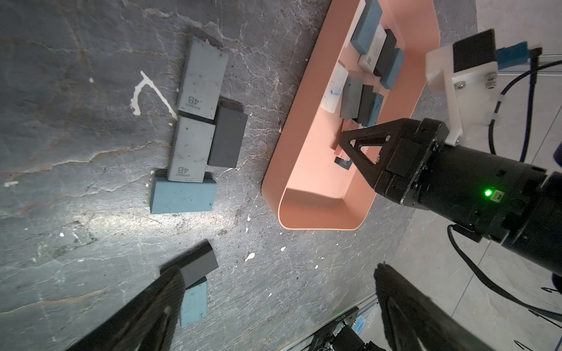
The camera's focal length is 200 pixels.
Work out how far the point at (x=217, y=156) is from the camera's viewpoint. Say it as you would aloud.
Sixteen centimetres
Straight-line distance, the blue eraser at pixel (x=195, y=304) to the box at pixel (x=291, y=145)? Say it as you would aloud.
Seventeen centimetres
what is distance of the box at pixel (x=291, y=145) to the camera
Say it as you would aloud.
Eighteen centimetres
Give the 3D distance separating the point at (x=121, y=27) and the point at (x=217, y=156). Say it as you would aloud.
Nine centimetres
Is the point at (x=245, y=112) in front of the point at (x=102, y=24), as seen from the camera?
No
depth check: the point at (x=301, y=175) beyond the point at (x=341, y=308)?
No
